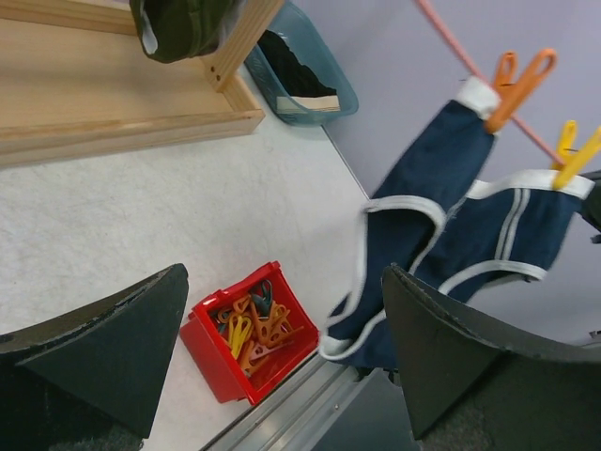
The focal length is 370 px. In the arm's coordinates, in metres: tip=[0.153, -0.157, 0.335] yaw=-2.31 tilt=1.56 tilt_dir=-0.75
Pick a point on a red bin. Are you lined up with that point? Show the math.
Red bin: at (228, 382)
Going straight down, the gripper lands at: (85, 408)
Offset right in the picture ~ 0.124 m
Offset up in the picture ~ 0.038 m
Picture right, in the arm's axes = (cos(yaw), sin(yaw)) = (cos(-2.31), sin(-2.31)) = (-0.674, -0.739)
Picture up, in the arm's axes = (-sin(yaw), cos(yaw)) = (0.739, -0.674)
Move = offset right * picture right + offset up * picture up = 0.124 * (-0.674, -0.739) + 0.038 * (0.739, -0.674) = (-0.055, -0.117) m
New position = tip + move = (0.153, -0.157) + (-0.055, -0.117) = (0.098, -0.274) m
Length of the move = sqrt((-0.055)**2 + (-0.117)**2) = 0.129 m
Lined up (within 0.02 m)? 0.129 >= 0.02, so no
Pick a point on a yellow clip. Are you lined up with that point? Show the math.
Yellow clip: at (575, 160)
Going straight down, the gripper lands at: (85, 408)
Offset right in the picture ~ 0.216 m
Offset up in the picture ~ 0.149 m
Picture right, in the arm's axes = (cos(yaw), sin(yaw)) = (cos(-2.31), sin(-2.31)) = (-0.674, -0.739)
Picture up, in the arm's axes = (-sin(yaw), cos(yaw)) = (0.739, -0.674)
Move = offset right * picture right + offset up * picture up = 0.216 * (-0.674, -0.739) + 0.149 * (0.739, -0.674) = (-0.035, -0.260) m
New position = tip + move = (0.153, -0.157) + (-0.035, -0.260) = (0.118, -0.417) m
Length of the move = sqrt((-0.035)**2 + (-0.260)**2) = 0.262 m
Lined up (within 0.02 m)? 0.262 >= 0.02, so no
